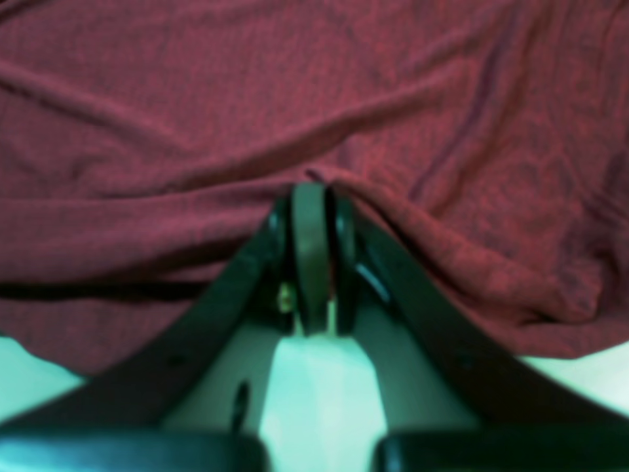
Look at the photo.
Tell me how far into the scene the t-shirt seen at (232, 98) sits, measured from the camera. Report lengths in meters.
Approximately 0.194 meters.
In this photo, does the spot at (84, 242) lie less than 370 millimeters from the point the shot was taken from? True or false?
True.
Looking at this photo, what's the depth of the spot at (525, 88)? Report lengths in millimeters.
Approximately 164 millimeters.
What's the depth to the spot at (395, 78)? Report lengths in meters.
Approximately 0.177 meters.
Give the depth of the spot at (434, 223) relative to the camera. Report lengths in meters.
Approximately 0.149 meters.
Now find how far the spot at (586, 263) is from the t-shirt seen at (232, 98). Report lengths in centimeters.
Approximately 18.7 centimeters.
